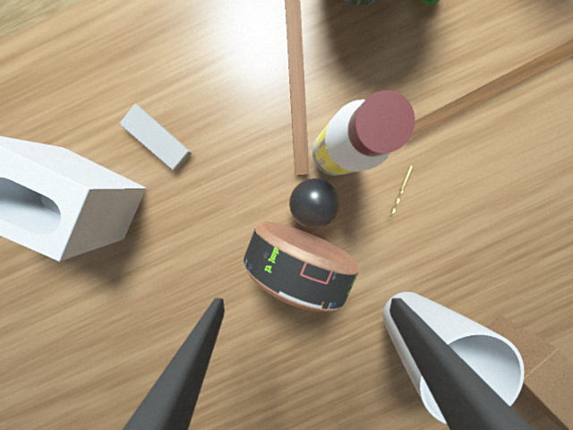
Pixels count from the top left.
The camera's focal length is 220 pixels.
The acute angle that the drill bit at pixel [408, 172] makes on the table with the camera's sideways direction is 70°.
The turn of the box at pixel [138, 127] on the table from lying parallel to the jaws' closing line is 43°.
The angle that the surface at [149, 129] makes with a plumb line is 90°.
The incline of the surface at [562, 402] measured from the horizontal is 0°.
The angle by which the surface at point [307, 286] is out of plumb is 89°.
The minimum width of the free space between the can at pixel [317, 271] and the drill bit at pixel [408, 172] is 6.1 centimetres.
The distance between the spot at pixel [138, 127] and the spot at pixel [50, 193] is 8.1 centimetres.
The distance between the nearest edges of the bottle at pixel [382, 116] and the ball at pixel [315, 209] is 0.9 centimetres.
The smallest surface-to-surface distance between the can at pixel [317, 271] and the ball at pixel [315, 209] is 0.7 centimetres.
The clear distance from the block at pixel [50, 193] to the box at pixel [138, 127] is 3.1 centimetres.
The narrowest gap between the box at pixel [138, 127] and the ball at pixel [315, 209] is 9.7 centimetres.
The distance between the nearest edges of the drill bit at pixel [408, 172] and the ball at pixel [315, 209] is 5.9 centimetres.
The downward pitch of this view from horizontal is 82°.
